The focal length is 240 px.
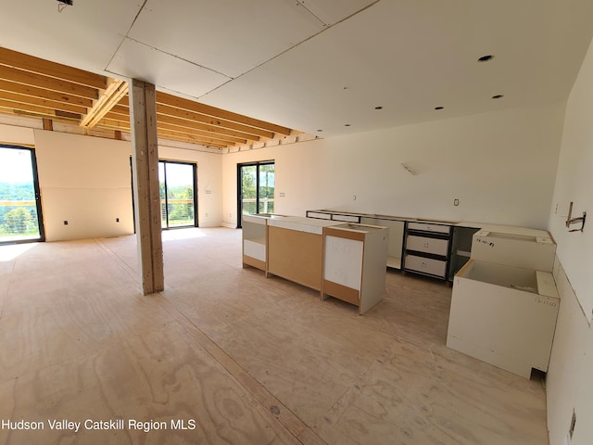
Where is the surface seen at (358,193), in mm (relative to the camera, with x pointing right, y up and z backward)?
(1314, 623, -5145)

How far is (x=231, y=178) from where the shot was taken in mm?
8359

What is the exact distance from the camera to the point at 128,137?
671cm

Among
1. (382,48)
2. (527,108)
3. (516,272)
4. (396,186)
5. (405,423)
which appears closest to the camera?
(405,423)

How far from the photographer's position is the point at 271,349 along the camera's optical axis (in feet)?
6.81

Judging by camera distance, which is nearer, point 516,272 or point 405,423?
point 405,423

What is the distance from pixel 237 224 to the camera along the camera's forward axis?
8.38 metres

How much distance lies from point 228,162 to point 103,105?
4.28 metres

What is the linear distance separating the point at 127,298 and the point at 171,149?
5722mm

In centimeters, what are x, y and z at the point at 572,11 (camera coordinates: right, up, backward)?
(177, 136, -155)

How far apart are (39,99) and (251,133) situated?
3.89 m

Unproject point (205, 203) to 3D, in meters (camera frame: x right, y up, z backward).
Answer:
(-3.18, 0.66, -8.40)

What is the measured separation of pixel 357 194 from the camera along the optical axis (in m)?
5.16

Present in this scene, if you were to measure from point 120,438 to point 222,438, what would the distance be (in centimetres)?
55

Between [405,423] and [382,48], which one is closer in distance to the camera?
[405,423]

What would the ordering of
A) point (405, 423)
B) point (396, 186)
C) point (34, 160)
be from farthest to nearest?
point (34, 160) > point (396, 186) > point (405, 423)

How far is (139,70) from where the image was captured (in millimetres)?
2611

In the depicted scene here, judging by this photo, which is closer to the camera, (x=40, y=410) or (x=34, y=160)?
(x=40, y=410)

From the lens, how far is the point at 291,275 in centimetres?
337

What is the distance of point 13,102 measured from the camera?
439 cm

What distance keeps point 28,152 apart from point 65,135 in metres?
0.79

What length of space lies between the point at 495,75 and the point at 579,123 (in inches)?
33.5

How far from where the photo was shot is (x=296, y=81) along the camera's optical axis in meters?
2.74
